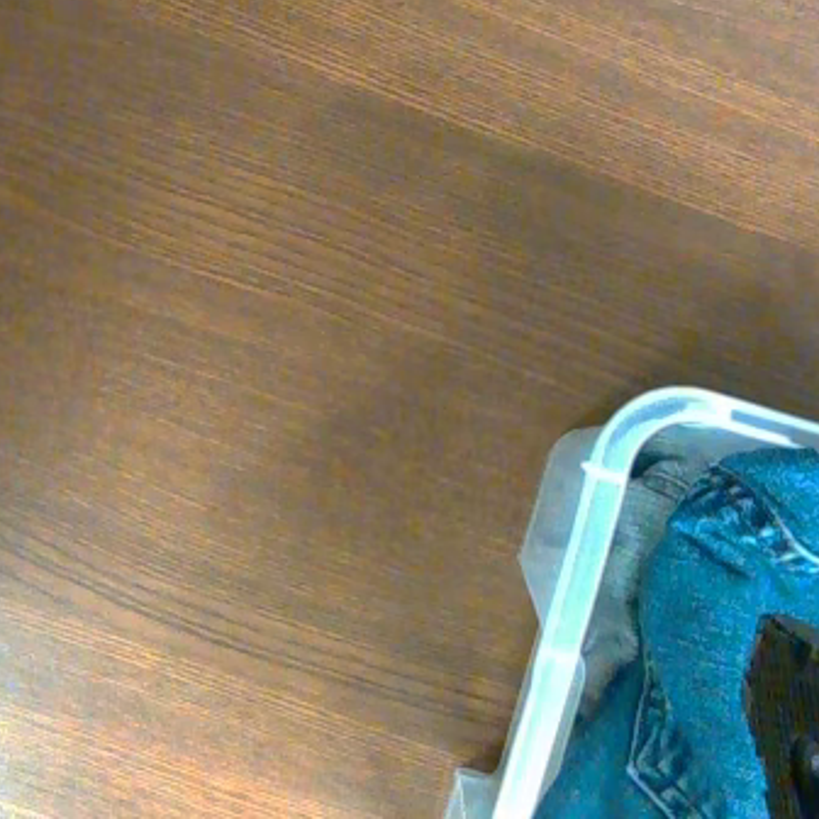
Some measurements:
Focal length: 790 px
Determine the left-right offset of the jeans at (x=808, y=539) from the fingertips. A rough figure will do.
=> Close to 13 cm right.
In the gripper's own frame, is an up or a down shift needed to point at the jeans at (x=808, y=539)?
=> Shift down.
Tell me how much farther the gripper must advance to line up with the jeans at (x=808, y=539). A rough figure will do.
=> It's 12 cm.
